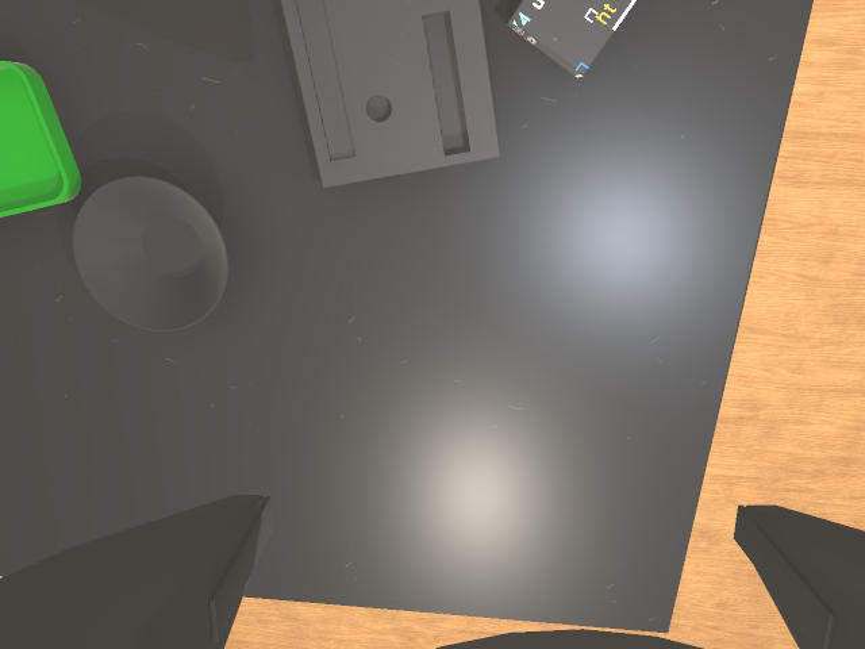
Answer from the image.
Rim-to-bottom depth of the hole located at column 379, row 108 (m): 0.007
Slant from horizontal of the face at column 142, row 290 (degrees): 46
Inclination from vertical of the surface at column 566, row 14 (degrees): 90
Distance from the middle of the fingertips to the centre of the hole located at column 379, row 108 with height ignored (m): 0.092
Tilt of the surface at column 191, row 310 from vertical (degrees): 41
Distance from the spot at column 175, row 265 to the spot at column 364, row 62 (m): 0.173
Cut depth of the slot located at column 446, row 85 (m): 0.009
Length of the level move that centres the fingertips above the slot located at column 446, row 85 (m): 0.086
